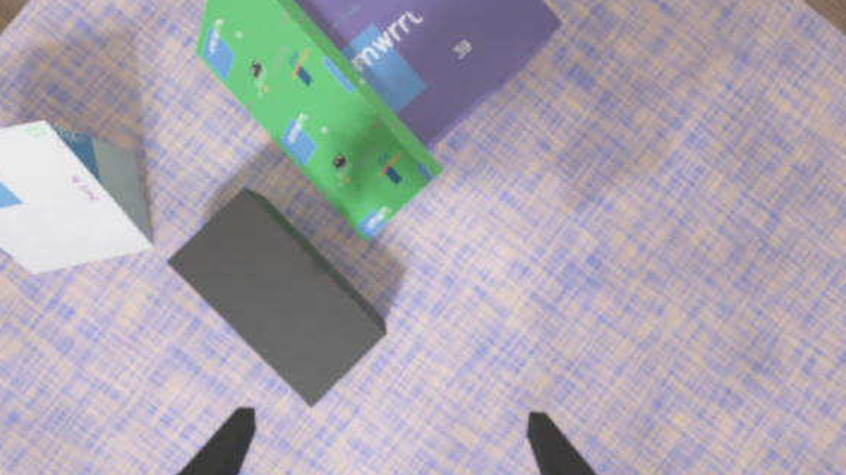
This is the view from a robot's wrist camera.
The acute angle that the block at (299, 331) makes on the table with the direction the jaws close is 45°.
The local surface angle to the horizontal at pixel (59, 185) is 53°.
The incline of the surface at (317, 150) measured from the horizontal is 53°.
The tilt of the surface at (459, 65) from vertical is 90°.
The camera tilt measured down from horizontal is 84°.
